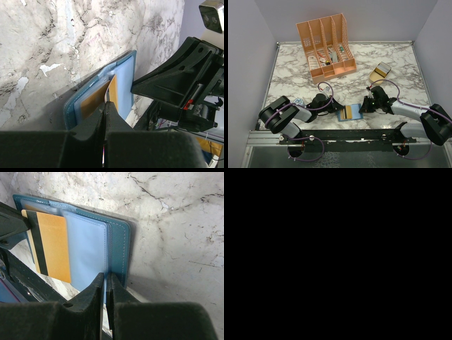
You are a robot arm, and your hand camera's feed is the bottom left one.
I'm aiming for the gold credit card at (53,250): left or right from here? left
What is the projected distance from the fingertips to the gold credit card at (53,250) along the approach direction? 0.039 metres
